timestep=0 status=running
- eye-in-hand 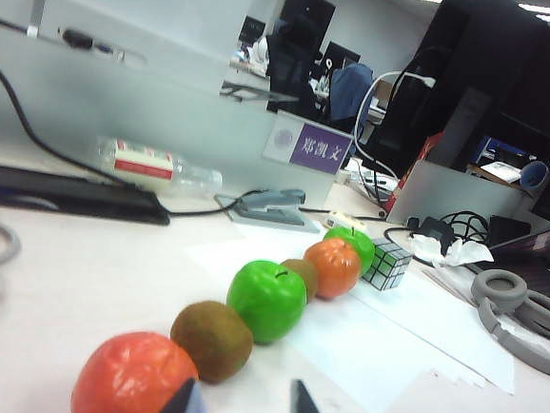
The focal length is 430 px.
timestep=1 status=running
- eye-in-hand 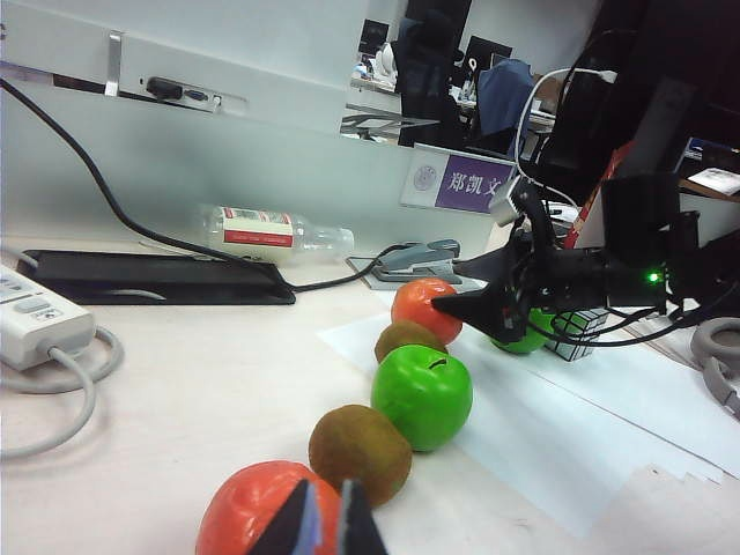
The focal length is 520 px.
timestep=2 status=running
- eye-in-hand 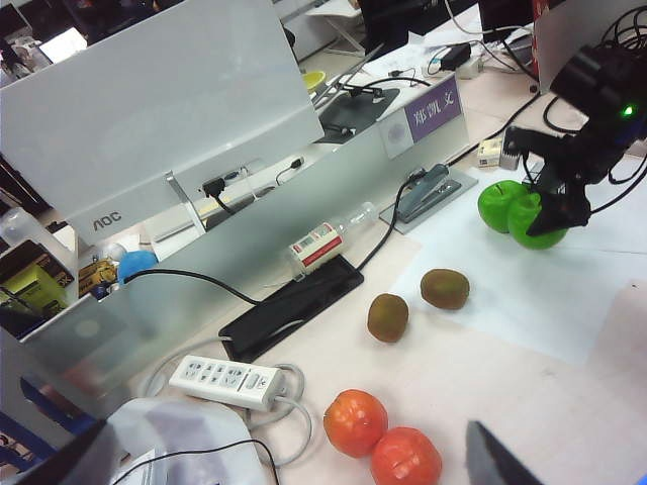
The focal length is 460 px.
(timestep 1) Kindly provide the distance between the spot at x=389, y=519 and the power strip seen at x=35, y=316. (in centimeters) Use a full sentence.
The spot at x=389, y=519 and the power strip seen at x=35, y=316 are 29.2 centimeters apart.
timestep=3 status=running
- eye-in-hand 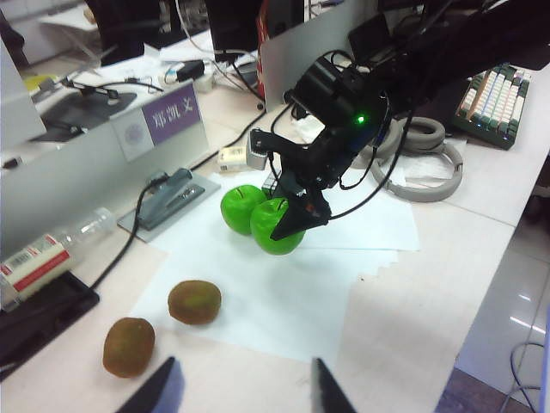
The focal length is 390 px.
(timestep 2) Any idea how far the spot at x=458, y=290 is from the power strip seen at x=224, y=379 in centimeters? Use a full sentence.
The segment joining the spot at x=458, y=290 and the power strip seen at x=224, y=379 has a length of 37.0 centimeters.
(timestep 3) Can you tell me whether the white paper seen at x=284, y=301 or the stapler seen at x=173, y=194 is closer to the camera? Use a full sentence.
The white paper seen at x=284, y=301 and the stapler seen at x=173, y=194 differ in depth, and the closer of them is the white paper.
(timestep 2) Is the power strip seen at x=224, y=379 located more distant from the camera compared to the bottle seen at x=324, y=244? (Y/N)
N
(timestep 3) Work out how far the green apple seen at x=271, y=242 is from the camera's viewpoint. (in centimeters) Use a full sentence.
The estimated depth of the green apple seen at x=271, y=242 from the camera is 54.9 centimeters.
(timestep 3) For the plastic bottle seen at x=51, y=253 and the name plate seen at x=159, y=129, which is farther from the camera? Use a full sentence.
Between the name plate seen at x=159, y=129 and the plastic bottle seen at x=51, y=253, the one that lies farther from the camera is the name plate.
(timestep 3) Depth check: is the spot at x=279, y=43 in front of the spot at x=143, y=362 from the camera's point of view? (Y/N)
N
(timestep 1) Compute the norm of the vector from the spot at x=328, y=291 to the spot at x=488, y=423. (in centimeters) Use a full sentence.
The spot at x=488, y=423 lies at a distance from the spot at x=328, y=291 of about 25.6 centimeters.
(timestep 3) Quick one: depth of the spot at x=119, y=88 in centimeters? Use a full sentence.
The photo places the spot at x=119, y=88 at a depth of 100.3 centimeters.
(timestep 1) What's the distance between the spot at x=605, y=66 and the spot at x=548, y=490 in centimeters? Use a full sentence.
The spot at x=548, y=490 lies at a distance from the spot at x=605, y=66 of about 90.5 centimeters.
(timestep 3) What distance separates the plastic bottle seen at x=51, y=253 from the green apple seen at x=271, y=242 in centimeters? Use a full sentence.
In the real scene, the plastic bottle seen at x=51, y=253 and the green apple seen at x=271, y=242 are separated by 33.2 centimeters, point to point.
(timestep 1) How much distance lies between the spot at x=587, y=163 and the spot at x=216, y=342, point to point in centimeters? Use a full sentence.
The segment joining the spot at x=587, y=163 and the spot at x=216, y=342 has a length of 89.5 centimeters.
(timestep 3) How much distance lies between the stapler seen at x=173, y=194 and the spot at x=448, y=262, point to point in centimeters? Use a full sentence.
As the crow flies, the stapler seen at x=173, y=194 to the spot at x=448, y=262 is 47.3 centimeters.
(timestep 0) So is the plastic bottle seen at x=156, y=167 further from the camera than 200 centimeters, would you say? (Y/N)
N
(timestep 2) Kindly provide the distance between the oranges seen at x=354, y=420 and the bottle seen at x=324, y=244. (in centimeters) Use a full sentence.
The 3D distance between the oranges seen at x=354, y=420 and the bottle seen at x=324, y=244 comes to 35.6 centimeters.
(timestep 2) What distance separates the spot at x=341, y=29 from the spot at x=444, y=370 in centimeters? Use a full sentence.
distance from the spot at x=341, y=29 to the spot at x=444, y=370 is roughly 385.2 centimeters
